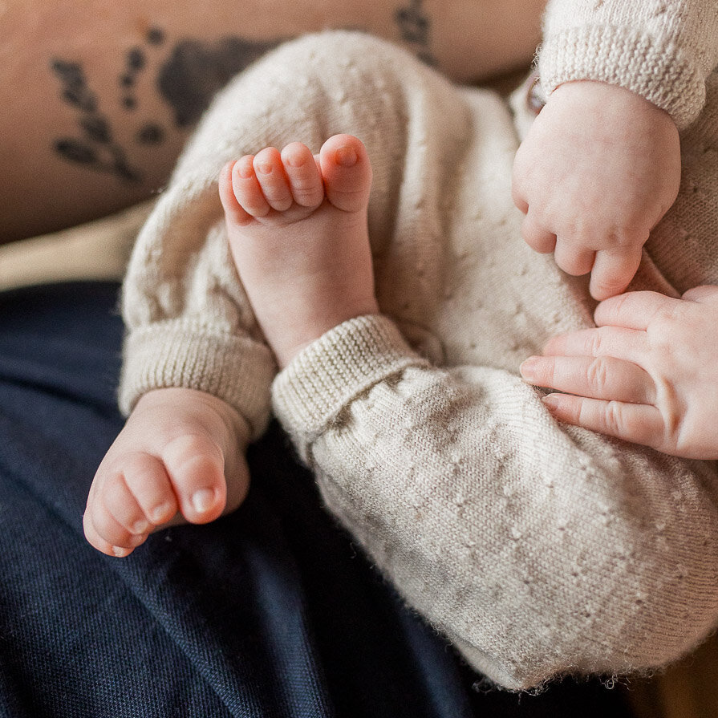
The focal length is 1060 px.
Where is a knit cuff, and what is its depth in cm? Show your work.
Location: (626, 68)
Endpoints: (542, 45), (703, 90)
Size in pixels = √((703 - 542)² + (90 - 45)²) = 167 px
Physical size ≈ 4.8 cm
Depth = focal length × physical size / size in pixels = 1060 × 4.8 / 167 = 30.5 cm
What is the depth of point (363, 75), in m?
0.360
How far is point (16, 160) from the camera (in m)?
0.400
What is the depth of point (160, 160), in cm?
42.5
